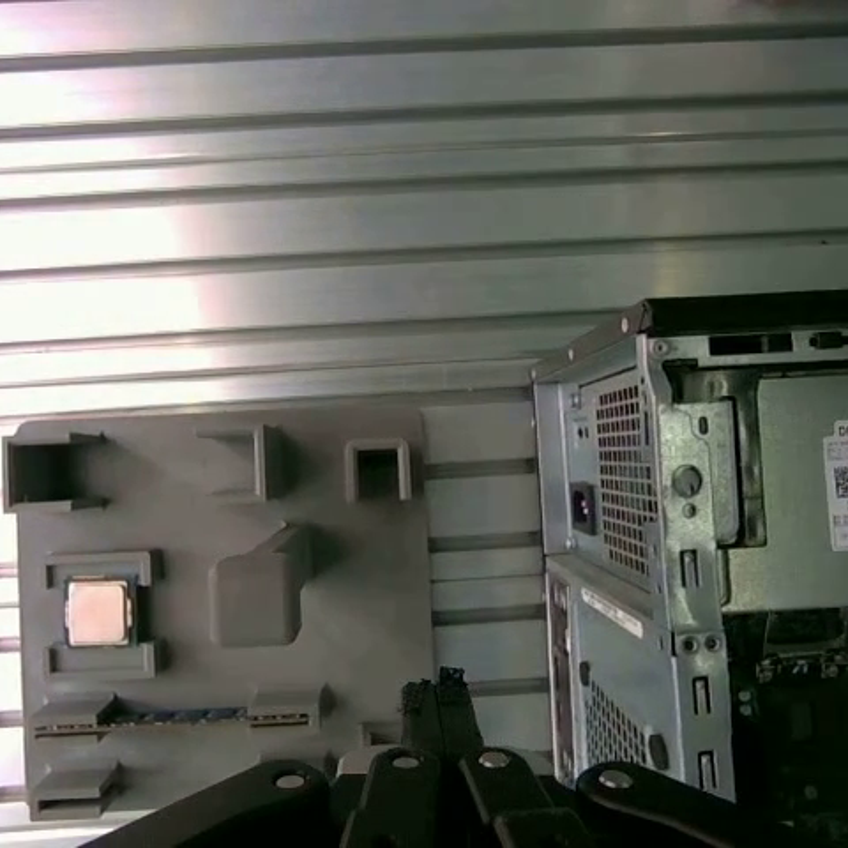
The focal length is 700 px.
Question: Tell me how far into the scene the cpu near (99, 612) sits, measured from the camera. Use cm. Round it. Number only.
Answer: 36

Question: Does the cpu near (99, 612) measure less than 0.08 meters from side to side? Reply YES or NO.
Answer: YES

